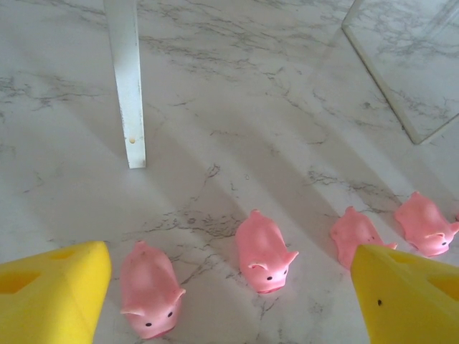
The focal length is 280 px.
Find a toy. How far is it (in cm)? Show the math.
Position in the image: (265, 258)
Edges: (240, 226), (285, 282)
Span in pixels = √((285 − 240)² + (282 − 226)²) = 72 px
Actual span ≈ 4.3 cm
Distance = focal length × actual span ÷ span in pixels = 280 × 4.3 ÷ 72 = 16.7 cm
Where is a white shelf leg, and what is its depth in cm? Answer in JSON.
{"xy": [120, 11], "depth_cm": 10.8}
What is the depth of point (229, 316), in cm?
16.9
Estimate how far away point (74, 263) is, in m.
0.076
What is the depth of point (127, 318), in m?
0.141
